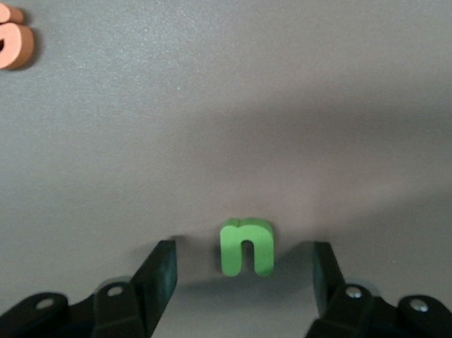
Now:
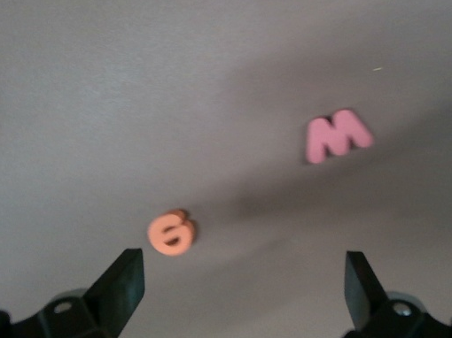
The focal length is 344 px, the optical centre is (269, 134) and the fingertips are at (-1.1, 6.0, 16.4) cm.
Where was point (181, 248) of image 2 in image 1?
[5, 58]
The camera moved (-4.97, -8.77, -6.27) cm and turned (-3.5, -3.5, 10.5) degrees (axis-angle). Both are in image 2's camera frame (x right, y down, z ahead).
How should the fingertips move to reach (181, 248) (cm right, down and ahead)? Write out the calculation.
In image 1: (5, 58)
Lens distortion: small
Without the rotation = (5, 58) rotated by (3.5, 3.5, -10.5) degrees = (23, 86)
Parallax in y = 86 − 248 = -162 px
Pixels from centre = 86 − 134 = -48 px
Depth = (focal length × move down − pixels from centre × move ahead) ÷ parallax = (344 × (-8.77) − (-48) × (-6.27)) ÷ (-162) = (-3016.88 − 300.96) ÷ (-162) = -3317.84 ÷ (-162) = 20.5 cm
Right of the camera = (x − centre x) × depth ÷ focal length = (181 − 269) × 20.5 ÷ 344 = -5.2 cm
Down from the camera = (y − centre y) × depth ÷ focal length = (248 − 134) × 20.5 ÷ 344 = 6.8 cm
Offset = (right, down, depth) − fingertips = (-5.2, 6.8, 20.5) − (-1.1, 6.0, 16.4) = (-4.1, 0.8, 4.1) cm
Between the fingers? no
